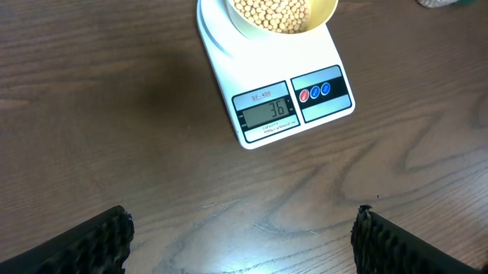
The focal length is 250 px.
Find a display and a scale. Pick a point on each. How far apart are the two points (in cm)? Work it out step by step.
Display: pixel (268, 111), depth ≈ 28.0 cm
Scale: pixel (284, 83), depth ≈ 28.5 cm
Gap across the image ≈ 3.8 cm
Depth gap = 28.5 - 28.0 = 0.5 cm
Distance = √(gap across the image² + depth gap²) = √(3.8² + 0.5²) = 3.8 cm
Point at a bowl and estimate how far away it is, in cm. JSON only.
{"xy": [242, 26], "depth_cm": 23.8}
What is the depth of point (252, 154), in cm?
28.8
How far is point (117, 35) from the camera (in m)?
0.285
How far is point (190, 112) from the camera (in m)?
0.284
